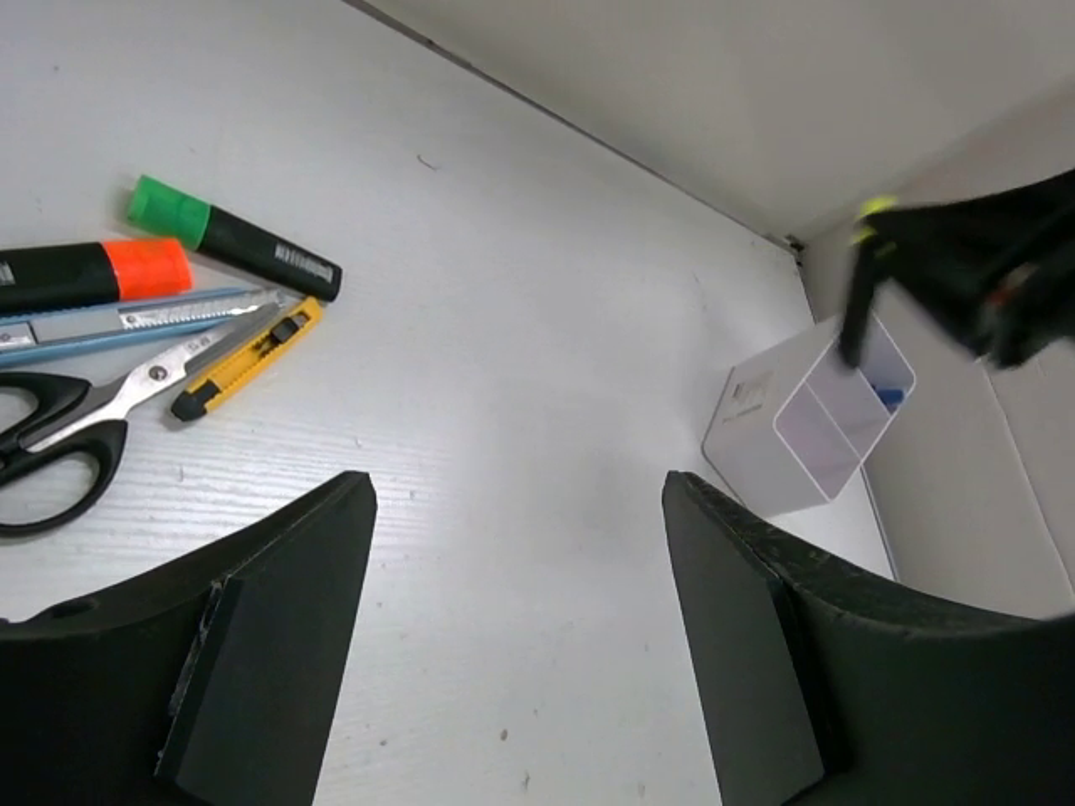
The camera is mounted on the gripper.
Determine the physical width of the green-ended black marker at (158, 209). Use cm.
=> about 2.3 cm
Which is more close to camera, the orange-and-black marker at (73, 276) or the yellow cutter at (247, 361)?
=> the orange-and-black marker
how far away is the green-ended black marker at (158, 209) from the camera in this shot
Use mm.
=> about 306 mm
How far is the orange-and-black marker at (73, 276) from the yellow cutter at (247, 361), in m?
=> about 0.078 m
